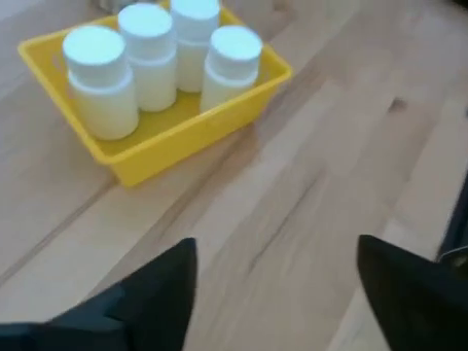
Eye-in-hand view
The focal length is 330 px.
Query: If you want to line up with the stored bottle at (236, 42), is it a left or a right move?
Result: left
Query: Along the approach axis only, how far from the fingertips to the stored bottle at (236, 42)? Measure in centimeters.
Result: 14.8 cm
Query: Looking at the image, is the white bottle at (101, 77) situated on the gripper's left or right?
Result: left
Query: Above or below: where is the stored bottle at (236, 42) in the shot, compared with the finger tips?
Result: above
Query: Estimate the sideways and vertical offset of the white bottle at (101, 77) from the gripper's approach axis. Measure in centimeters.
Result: 9.8 cm left and 5.0 cm up
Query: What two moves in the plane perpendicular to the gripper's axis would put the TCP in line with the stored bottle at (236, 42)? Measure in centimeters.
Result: 1.6 cm left and 7.1 cm up
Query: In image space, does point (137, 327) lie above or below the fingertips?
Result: below
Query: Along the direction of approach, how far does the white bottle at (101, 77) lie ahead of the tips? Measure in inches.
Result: 4.6 in
